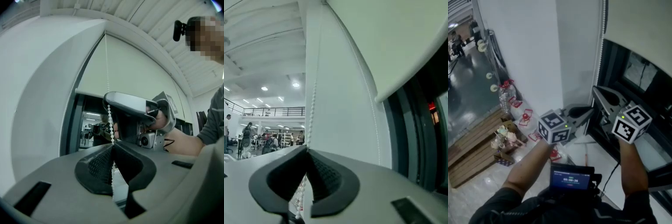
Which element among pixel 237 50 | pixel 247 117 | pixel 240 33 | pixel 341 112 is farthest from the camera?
pixel 247 117

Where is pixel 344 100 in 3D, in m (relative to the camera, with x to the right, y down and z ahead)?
(0.025, -0.033, 0.265)

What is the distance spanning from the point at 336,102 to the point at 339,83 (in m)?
0.063

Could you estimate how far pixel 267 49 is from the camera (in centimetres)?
107.9

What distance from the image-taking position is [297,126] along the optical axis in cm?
347.7

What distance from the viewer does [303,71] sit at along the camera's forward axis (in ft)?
5.095

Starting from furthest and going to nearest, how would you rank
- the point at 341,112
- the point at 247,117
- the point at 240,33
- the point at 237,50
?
the point at 247,117
the point at 237,50
the point at 240,33
the point at 341,112

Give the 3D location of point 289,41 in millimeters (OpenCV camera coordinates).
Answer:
(-698, -1171, 1103)

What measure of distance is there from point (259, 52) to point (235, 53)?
56.9 cm

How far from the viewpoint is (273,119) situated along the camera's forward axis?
3164 millimetres

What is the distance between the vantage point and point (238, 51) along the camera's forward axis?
82.3cm

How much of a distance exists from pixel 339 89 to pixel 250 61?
2177mm

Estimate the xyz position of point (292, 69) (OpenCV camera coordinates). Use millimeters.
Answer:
(-801, -833, 1504)

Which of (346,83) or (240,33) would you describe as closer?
(346,83)

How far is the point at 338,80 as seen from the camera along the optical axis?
275mm

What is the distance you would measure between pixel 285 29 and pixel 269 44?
1.327 ft

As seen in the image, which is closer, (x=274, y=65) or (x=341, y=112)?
(x=341, y=112)

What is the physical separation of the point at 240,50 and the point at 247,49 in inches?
7.08

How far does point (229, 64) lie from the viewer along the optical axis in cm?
88.7

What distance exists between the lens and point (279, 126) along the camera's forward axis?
10.654 feet

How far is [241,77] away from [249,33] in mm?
1149

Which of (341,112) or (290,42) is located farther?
(290,42)

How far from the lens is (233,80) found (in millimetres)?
1250
